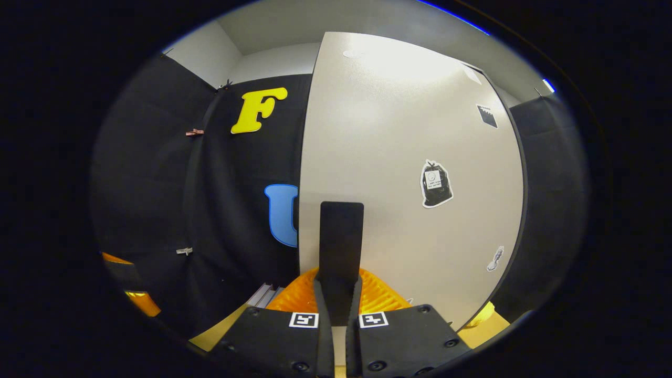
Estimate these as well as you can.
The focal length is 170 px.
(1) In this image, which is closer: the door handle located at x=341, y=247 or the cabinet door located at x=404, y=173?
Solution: the door handle
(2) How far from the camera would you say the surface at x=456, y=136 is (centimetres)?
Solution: around 15.1 cm
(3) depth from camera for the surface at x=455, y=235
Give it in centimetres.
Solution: around 15.4 cm
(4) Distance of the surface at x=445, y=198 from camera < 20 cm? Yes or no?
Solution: yes
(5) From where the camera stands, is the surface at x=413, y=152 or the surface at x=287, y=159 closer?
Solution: the surface at x=413, y=152
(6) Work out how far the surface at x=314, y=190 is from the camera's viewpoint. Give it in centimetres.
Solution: around 15.0 cm
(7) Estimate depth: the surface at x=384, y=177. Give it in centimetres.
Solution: around 15.2 cm
